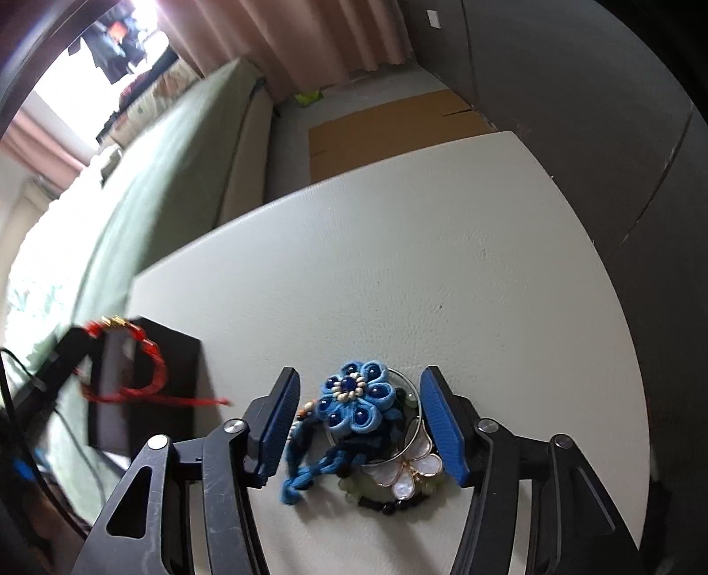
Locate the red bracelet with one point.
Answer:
[142,354]

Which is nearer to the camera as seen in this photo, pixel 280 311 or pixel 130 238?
pixel 280 311

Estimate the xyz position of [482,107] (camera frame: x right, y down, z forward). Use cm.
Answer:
(43.8, -69.2, 69.8)

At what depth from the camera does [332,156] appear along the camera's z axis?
0.881 meters

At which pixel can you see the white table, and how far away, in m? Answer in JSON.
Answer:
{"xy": [443, 243], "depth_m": 0.146}

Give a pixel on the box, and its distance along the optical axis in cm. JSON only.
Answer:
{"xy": [177, 367], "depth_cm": 15.8}

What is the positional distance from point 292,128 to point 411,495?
137.8 centimetres

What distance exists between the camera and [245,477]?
6.1cm

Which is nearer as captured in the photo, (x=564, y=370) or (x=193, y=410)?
(x=564, y=370)

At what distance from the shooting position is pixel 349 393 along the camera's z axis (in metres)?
0.113

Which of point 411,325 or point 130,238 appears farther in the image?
point 130,238

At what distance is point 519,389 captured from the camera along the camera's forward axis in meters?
0.107

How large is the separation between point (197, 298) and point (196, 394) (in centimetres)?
8.0

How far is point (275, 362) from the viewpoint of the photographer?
0.510 ft

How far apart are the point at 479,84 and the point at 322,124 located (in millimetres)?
674

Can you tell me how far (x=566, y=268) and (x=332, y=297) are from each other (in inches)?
5.30

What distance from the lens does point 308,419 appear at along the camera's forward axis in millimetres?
128

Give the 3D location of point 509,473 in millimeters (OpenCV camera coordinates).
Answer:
(39, 44, 52)

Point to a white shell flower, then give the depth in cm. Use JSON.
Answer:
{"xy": [409, 471], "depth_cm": 10.6}

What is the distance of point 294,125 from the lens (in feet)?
3.529

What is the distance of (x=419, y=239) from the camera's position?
0.497 feet
